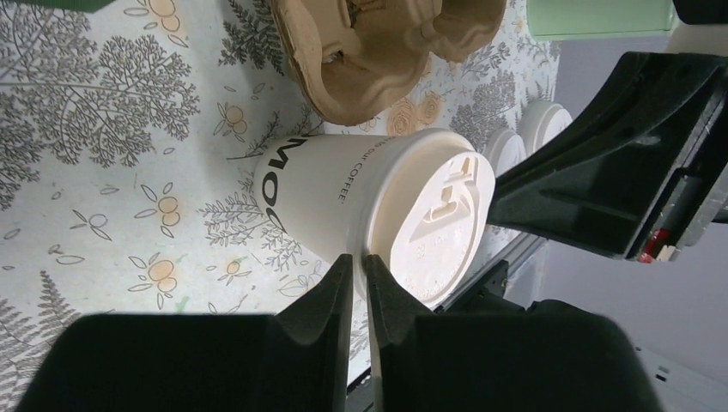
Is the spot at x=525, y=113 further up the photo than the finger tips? Yes.
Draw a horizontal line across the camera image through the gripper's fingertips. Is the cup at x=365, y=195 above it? Yes.
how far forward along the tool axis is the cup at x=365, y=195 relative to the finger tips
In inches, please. 0.7 inches ahead.
